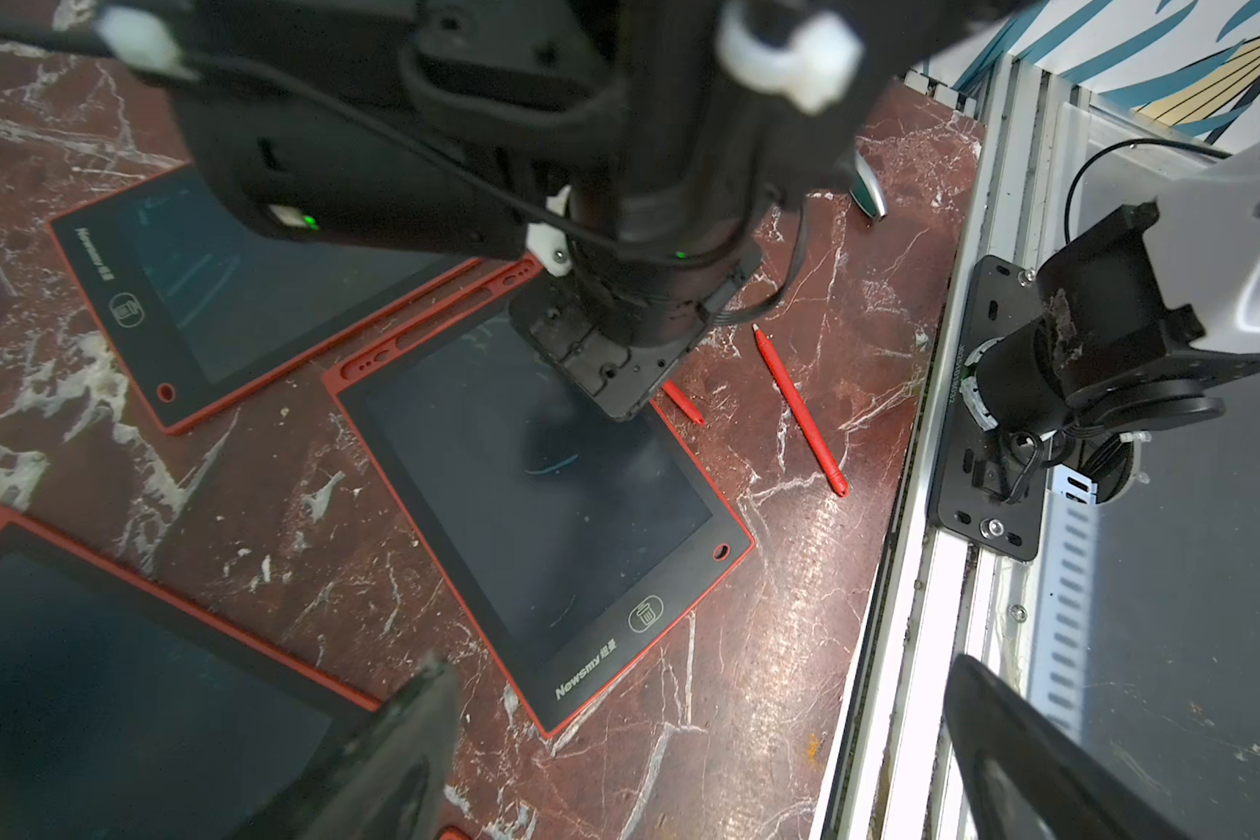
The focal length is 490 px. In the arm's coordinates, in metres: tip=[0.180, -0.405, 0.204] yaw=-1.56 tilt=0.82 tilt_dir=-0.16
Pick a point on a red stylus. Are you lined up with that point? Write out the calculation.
Red stylus: pixel (763, 340)
Spot straight below the gripper: (641, 614)
Error right in the image ≈ 0.076 m
Error up in the image ≈ 0.158 m
Image right, in the arm's axes = (cos(yaw), sin(yaw)) = (cos(-1.56), sin(-1.56)) = (0.011, -1.000)
Image up, in the arm's axes = (-sin(yaw), cos(yaw)) = (1.000, 0.011)
Move = error right · image right + error up · image up = 0.076 · (0.011, -1.000) + 0.158 · (1.000, 0.011) = (0.159, -0.074) m
Target = tip + move = (0.180, -0.405) + (0.159, -0.074) = (0.339, -0.479) m
Distance to move = √(0.159² + (-0.074)²) = 0.175 m
Lined up (within 0.02 m)? 0.175 ≥ 0.02, so no
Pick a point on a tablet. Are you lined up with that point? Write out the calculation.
Tablet: pixel (581, 532)
Spot straight below the gripper: (641, 614)
Error right in the image ≈ -0.035 m
Error up in the image ≈ 0.040 m
Image right, in the arm's axes = (cos(yaw), sin(yaw)) = (cos(-1.56), sin(-1.56)) = (0.011, -1.000)
Image up, in the arm's axes = (-sin(yaw), cos(yaw)) = (1.000, 0.011)
Move = error right · image right + error up · image up = -0.035 · (0.011, -1.000) + 0.040 · (1.000, 0.011) = (0.040, 0.035) m
Target = tip + move = (0.180, -0.405) + (0.040, 0.035) = (0.220, -0.370) m
Distance to move = √(0.040² + 0.035²) = 0.053 m
Lined up (within 0.02 m)? 0.053 ≥ 0.02, so no
